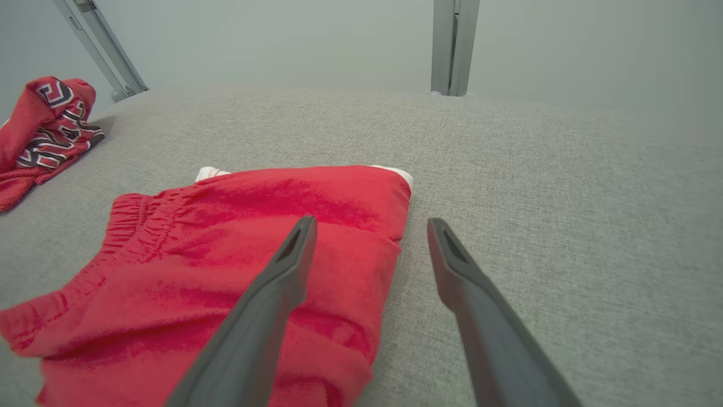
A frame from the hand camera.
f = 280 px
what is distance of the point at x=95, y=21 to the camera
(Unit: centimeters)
About 79.8 centimeters.

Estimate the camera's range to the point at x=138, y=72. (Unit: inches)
About 35.7 inches.

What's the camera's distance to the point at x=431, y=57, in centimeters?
About 55.0 centimeters.

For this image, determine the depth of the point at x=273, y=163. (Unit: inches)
About 9.2 inches.

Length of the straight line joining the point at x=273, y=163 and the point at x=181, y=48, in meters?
About 0.798 meters.

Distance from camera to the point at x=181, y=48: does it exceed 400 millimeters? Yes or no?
Yes.

